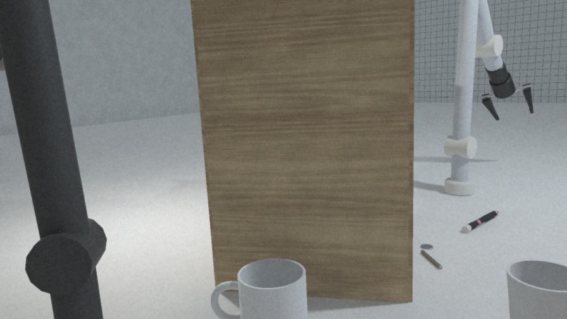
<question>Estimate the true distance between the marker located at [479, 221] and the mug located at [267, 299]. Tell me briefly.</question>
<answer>roughly 558mm</answer>
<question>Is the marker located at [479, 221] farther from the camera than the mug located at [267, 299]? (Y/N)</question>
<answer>Y</answer>
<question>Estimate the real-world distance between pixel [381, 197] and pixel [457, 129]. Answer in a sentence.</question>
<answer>It's about 595mm.</answer>
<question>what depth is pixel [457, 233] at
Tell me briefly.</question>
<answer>Maybe 849mm.</answer>
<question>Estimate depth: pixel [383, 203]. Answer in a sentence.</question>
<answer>Pixel [383, 203] sits about 583mm away.</answer>
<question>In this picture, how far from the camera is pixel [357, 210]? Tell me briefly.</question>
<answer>593mm, roughly.</answer>
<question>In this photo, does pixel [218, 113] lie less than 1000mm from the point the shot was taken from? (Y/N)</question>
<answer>Y</answer>
